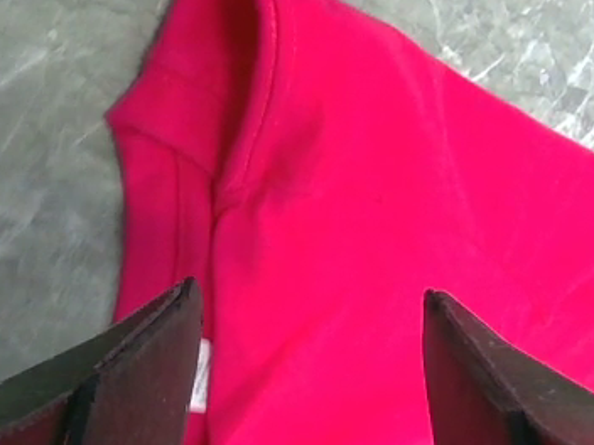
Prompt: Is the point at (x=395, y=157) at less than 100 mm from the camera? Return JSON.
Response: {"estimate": false}

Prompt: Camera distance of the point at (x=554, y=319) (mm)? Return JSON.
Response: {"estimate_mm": 361}

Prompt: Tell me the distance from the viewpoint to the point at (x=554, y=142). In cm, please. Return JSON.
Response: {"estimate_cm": 31.4}

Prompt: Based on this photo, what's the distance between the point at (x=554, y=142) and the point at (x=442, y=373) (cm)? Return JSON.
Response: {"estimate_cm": 22.7}

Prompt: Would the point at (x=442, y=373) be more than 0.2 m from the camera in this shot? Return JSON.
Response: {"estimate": false}

